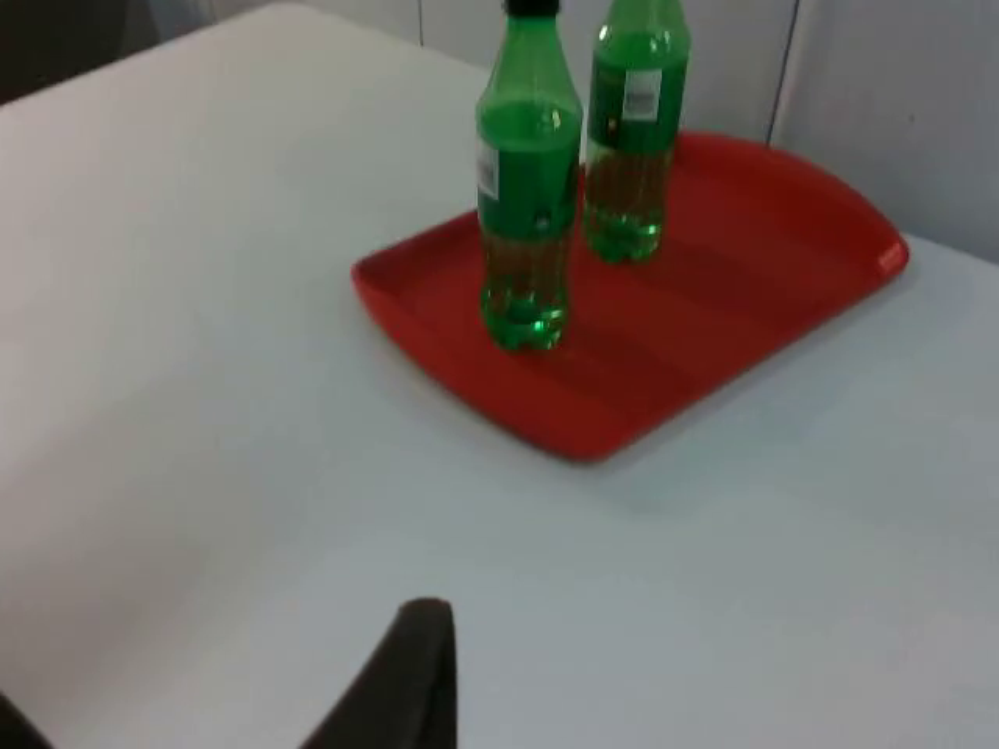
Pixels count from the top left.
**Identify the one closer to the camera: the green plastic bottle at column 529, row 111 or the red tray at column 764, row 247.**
the green plastic bottle

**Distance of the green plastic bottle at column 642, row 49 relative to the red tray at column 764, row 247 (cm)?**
19.8 centimeters

